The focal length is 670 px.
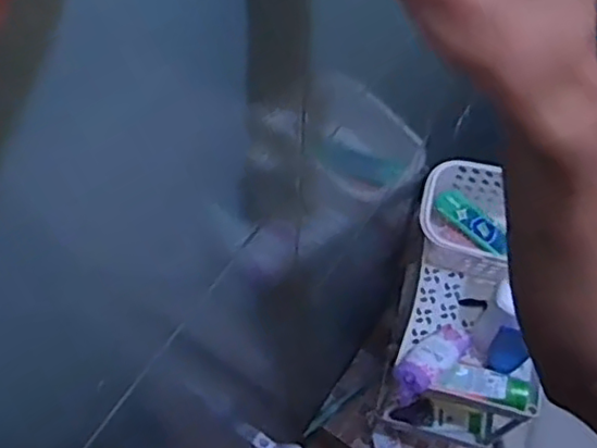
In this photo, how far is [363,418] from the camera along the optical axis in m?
1.538

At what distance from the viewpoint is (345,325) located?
1504mm

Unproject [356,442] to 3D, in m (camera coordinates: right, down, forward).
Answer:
(0.128, 0.493, 1.535)

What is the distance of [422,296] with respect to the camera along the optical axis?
1083 mm

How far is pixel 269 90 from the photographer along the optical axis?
107.7 centimetres

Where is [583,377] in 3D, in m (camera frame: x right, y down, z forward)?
(0.173, 0.094, 0.428)

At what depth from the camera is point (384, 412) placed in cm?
126.6

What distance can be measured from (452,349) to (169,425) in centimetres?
75.5

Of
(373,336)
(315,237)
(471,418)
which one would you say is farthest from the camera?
(373,336)

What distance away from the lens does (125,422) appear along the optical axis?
4.675ft

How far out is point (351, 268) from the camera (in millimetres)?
1350

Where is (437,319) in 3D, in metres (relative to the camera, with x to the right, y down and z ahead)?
(0.215, 0.149, 1.071)

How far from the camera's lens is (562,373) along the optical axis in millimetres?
437

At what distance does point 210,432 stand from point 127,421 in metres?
0.201

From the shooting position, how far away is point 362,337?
152.7cm

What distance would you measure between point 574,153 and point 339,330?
126.6 cm

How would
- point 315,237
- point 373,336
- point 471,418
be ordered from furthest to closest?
point 373,336, point 471,418, point 315,237

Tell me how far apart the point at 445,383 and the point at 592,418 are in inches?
21.53

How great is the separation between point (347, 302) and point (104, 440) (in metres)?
0.593

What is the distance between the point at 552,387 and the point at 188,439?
1.195m

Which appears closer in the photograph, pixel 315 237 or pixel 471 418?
pixel 315 237
